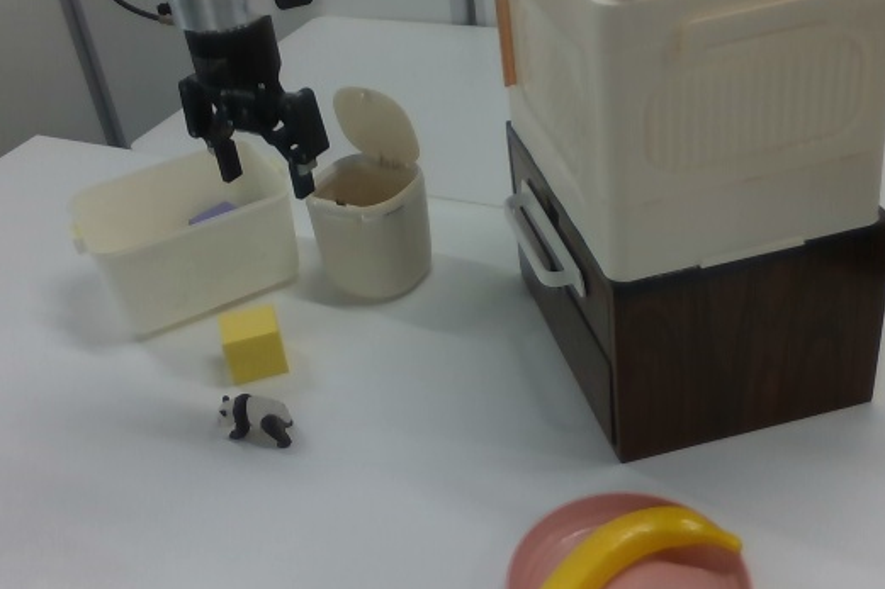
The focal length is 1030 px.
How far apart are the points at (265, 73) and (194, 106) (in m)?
0.10
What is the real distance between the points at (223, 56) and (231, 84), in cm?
2.5
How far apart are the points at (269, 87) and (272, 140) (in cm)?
4.6
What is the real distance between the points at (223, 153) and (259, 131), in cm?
7.8
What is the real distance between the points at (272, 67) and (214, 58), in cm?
5.1
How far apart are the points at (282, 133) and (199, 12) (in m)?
0.13
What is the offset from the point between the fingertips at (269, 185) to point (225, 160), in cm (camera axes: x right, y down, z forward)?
-4.3, -2.5, 0.6
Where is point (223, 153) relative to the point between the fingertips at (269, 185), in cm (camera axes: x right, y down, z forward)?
-4.4, -3.1, 0.3
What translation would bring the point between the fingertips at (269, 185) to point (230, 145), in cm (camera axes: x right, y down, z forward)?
-3.8, -3.9, 0.8
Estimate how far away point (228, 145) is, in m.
0.97
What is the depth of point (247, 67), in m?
0.87
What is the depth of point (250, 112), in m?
0.90
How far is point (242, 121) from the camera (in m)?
0.92
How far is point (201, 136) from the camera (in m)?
0.97
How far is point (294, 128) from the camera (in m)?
0.89
